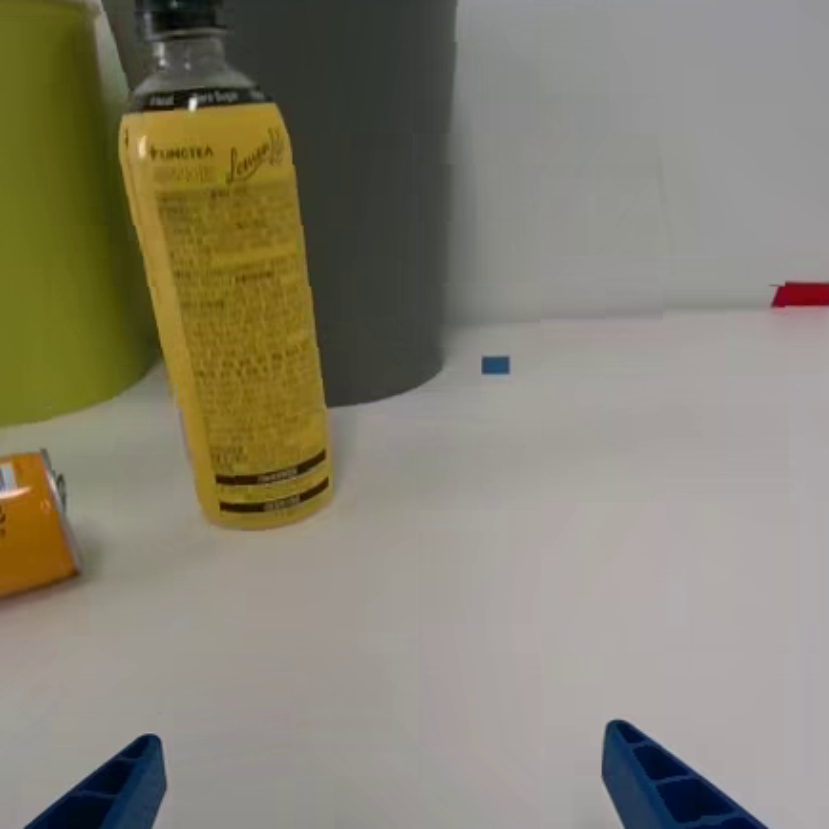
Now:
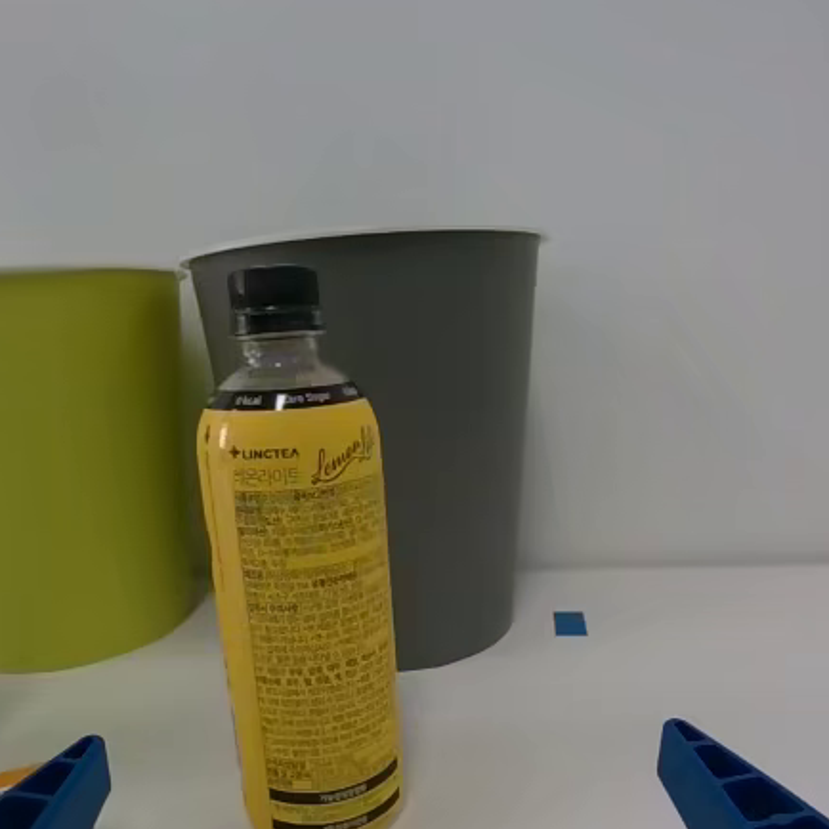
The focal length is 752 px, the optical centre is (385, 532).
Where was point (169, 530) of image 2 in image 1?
[112, 288]
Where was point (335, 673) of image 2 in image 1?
[262, 365]
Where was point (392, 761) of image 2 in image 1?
[320, 452]
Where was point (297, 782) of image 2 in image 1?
[236, 465]
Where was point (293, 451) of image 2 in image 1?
[207, 150]
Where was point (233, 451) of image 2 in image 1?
[152, 152]
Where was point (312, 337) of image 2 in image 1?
[217, 37]
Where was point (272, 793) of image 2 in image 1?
[217, 478]
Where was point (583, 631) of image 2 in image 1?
[507, 370]
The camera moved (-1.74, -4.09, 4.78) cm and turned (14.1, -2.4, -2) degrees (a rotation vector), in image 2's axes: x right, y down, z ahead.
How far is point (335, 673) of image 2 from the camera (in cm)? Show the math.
Same point in image 1: (262, 365)
Lens distortion: small
Corrected for the turn = (262, 365) rotated by (-14.1, 2.4, 2) degrees = (299, 550)
Parallax in y = 550 − 673 = -123 px
Pixels from centre = 550 − 532 = 18 px
Depth = (focal length × move down − pixels from centre × move ahead) ÷ parallax = (752 × (-4.09) − 18 × 4.78) ÷ (-123) = (-3075.68 − 86.04) ÷ (-123) = -3161.72 ÷ (-123) = 25.7 cm
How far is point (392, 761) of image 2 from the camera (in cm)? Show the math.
Same point in image 1: (320, 452)
Lens distortion: small
Corrected for the turn = (320, 452) rotated by (-14.1, 2.4, 2) degrees = (351, 636)
Parallax in y = 636 − 761 = -125 px
Pixels from centre = 636 − 532 = 104 px
Depth = (focal length × move down − pixels from centre × move ahead) ÷ parallax = (752 × (-4.09) − 104 × 4.78) ÷ (-125) = (-3075.68 − 497.12) ÷ (-125) = -3572.8 ÷ (-125) = 28.6 cm
